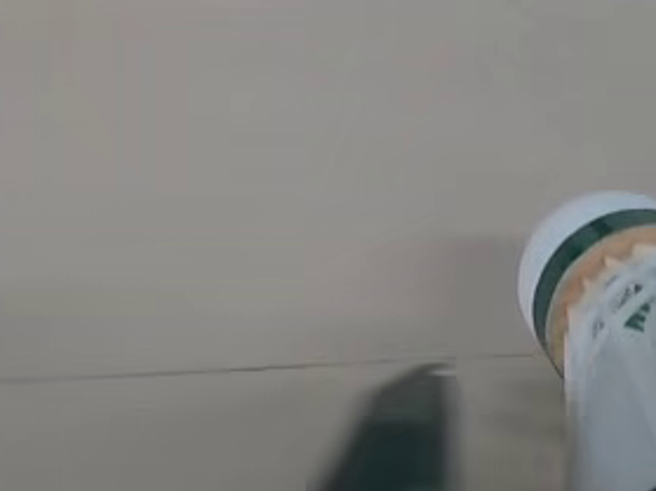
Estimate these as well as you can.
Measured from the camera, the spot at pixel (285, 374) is 0.131 m away.
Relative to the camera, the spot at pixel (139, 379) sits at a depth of 0.136 m.
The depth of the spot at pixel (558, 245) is 0.120 m.
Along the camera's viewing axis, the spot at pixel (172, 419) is 0.129 m out.
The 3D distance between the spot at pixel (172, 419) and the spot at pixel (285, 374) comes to 0.016 m.
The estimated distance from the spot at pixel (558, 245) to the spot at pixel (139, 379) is 0.062 m.
